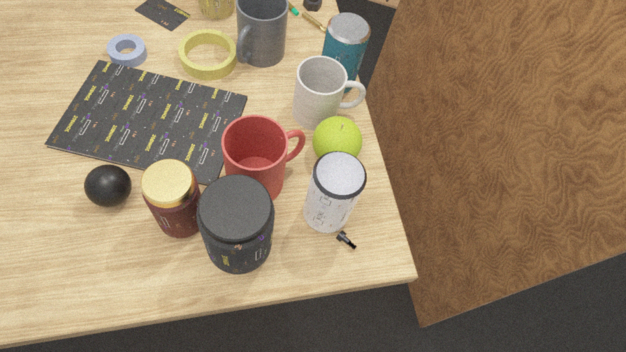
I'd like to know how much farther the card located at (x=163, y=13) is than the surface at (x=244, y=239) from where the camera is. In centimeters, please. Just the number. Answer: 30.9
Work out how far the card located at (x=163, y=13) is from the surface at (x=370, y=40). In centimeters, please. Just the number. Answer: 145.2
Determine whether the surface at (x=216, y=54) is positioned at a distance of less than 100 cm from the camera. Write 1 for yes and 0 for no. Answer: 1
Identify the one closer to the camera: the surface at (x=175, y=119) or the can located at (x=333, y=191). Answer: can located at (x=333, y=191)
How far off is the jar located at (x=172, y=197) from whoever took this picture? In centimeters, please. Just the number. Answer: 44.1
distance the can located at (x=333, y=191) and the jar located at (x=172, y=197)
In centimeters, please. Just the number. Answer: 18.1
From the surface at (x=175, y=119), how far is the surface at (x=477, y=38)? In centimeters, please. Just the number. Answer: 69.5
